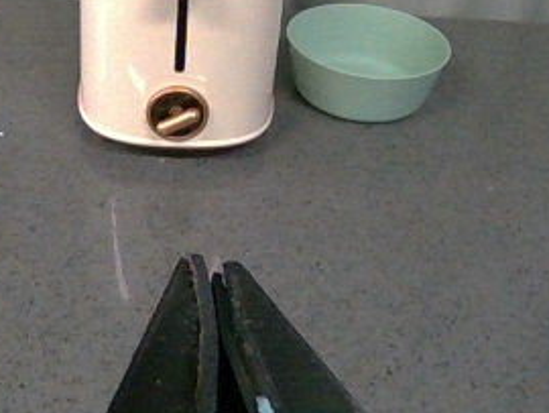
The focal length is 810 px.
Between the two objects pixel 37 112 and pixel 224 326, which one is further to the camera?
pixel 37 112

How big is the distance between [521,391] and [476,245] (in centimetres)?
10.9

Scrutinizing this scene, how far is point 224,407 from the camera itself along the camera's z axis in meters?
0.088

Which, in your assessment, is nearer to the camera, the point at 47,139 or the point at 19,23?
the point at 47,139

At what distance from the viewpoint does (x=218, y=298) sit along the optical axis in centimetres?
9.1

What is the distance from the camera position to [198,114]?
506 mm

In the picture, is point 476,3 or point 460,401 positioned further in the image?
point 476,3

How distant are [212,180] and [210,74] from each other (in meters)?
0.074

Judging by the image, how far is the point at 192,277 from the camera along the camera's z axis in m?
0.095

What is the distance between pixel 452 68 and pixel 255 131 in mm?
233

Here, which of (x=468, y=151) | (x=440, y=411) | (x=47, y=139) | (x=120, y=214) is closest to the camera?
(x=440, y=411)

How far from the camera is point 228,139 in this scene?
0.533 meters

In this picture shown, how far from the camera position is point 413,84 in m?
0.582

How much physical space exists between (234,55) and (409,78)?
0.461 feet

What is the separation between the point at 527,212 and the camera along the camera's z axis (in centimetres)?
54.7

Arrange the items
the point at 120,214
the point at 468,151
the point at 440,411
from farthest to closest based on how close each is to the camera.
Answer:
the point at 468,151 > the point at 120,214 > the point at 440,411

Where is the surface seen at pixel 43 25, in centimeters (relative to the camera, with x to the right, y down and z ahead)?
(-20.4, -16.0, 69.2)

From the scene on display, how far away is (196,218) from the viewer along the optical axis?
502 mm

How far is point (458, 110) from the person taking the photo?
64.0cm

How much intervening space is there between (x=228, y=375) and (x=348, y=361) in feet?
1.147

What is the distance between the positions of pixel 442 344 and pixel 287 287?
84mm

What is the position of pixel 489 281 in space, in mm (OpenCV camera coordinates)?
(118, 41, 489)

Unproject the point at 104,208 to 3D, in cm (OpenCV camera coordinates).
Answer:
(-10.5, 0.2, 49.8)
